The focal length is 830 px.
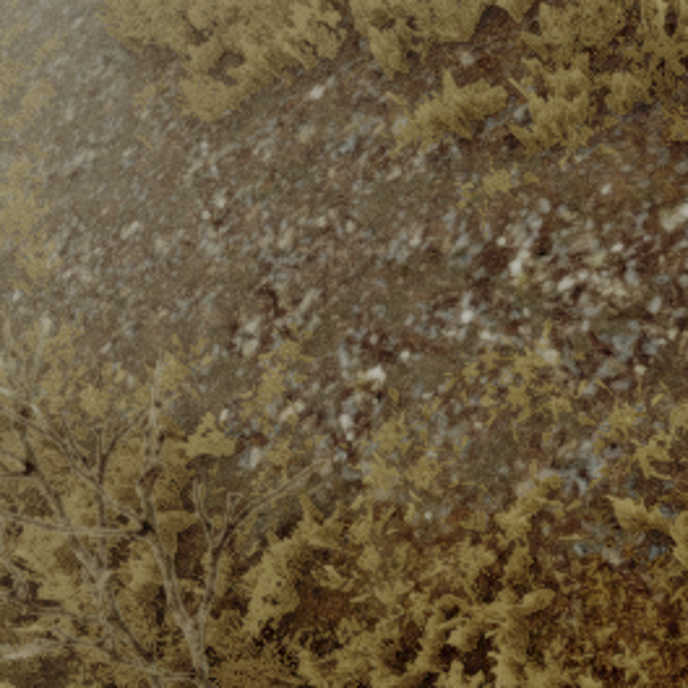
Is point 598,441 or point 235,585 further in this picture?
point 235,585

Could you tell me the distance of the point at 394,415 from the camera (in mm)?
5540

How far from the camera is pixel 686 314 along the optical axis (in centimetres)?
480

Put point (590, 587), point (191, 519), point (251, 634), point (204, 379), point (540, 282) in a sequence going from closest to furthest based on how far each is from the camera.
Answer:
point (590, 587) < point (251, 634) < point (540, 282) < point (191, 519) < point (204, 379)

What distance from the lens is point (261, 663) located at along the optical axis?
4853 mm

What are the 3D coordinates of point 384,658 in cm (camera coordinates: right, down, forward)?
(23, 172, 466)

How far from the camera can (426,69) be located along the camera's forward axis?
6.80 m

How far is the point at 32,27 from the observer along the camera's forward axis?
10994 mm

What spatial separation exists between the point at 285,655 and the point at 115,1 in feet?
23.0

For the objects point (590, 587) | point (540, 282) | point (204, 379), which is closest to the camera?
point (590, 587)

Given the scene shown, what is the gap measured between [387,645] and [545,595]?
1039mm

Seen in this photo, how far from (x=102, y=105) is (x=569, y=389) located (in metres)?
6.51

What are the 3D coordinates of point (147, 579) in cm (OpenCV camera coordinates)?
(-131, 157, 570)

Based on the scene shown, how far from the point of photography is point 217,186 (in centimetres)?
754

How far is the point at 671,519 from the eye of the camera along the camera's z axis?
13.1 feet

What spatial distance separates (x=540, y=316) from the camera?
5.28m

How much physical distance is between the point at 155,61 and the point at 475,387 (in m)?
5.80

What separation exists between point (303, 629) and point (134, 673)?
1147 mm

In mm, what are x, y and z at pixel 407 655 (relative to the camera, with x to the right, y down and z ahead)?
(371, 1763, 4820)

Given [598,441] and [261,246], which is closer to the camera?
[598,441]

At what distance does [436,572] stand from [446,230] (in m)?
2.40

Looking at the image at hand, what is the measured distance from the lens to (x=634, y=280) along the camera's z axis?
199 inches

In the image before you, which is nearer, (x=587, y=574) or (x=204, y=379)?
(x=587, y=574)
